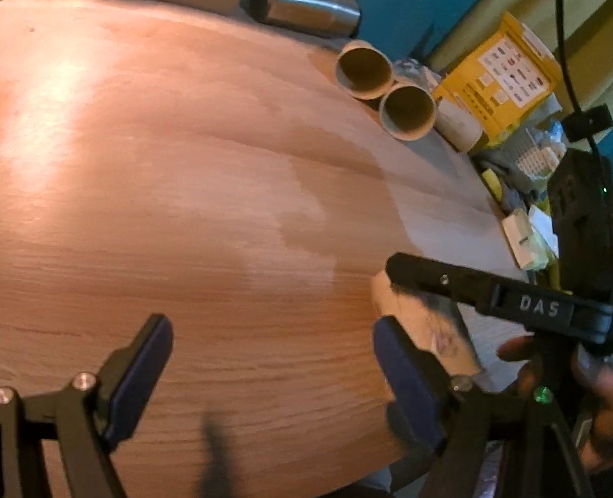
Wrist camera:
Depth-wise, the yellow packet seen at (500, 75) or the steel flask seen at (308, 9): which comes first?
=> steel flask
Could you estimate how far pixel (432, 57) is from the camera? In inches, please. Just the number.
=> 22.4
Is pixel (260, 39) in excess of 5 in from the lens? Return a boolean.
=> true
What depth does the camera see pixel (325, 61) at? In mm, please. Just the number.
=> 373
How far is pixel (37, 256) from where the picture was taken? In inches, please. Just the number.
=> 4.5
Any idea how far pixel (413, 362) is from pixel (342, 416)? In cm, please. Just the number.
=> 11.1
